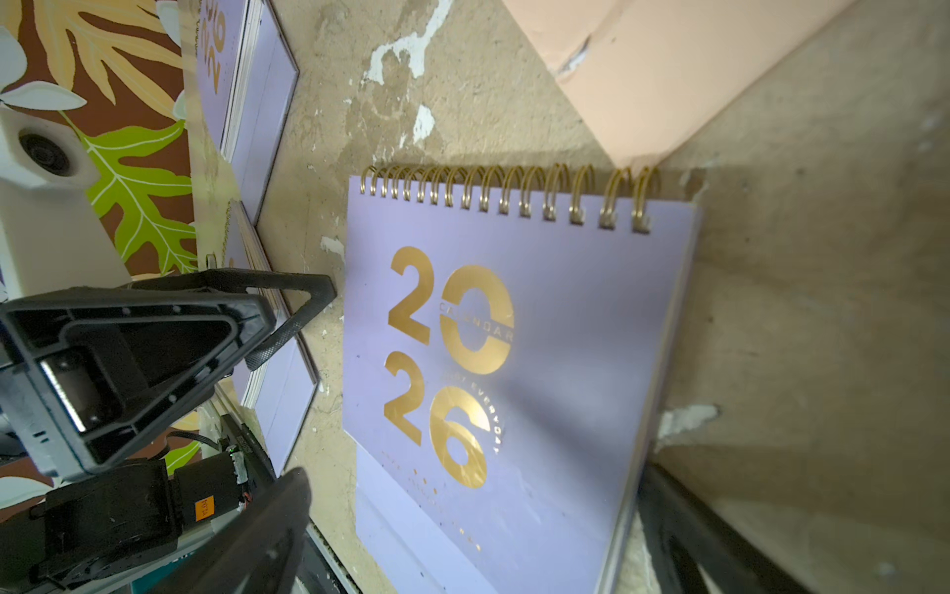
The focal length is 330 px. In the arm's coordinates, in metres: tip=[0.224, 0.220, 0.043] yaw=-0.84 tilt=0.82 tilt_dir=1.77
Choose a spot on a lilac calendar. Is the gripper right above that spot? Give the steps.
Lilac calendar: at (512, 316)
Going straight down, the gripper lands at: (528, 448)
Gap right in the picture ≈ -0.007 m
Gap up in the picture ≈ 0.042 m
Picture right, in the arm's axes = (cos(yaw), sin(yaw)) = (cos(-0.84), sin(-0.84)) = (0.667, -0.745)
Picture up, in the arm's axes = (-sin(yaw), cos(yaw)) = (0.745, 0.667)
Move = gap right × picture right + gap up × picture up = -0.007 × (0.667, -0.745) + 0.042 × (0.745, 0.667) = (0.027, 0.033) m
New position = tip + move = (0.224, 0.220) + (0.027, 0.033) = (0.251, 0.253) m
Length of the move = √(0.027² + 0.033²) = 0.043 m
Lined up (within 0.02 m)? 0.043 ≥ 0.02, so no
